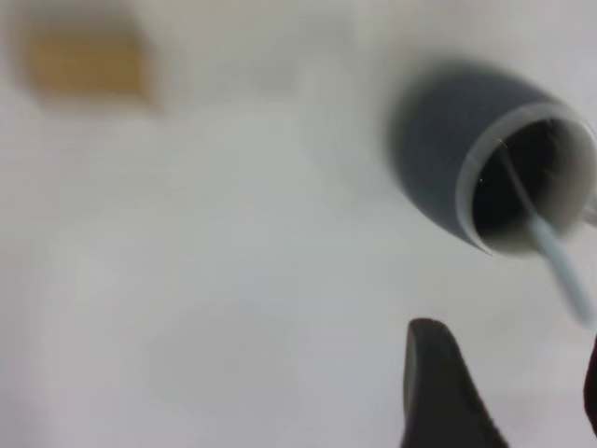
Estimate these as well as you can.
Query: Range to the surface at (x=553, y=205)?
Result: Approximately 330 mm
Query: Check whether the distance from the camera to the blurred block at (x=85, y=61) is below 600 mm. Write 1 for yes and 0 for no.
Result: 1
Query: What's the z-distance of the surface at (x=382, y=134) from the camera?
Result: Approximately 359 mm
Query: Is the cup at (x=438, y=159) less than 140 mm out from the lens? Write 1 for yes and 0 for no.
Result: 0
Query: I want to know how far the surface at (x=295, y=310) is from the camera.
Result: Approximately 396 mm
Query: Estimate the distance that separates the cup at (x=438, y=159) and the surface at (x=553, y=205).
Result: Approximately 70 mm
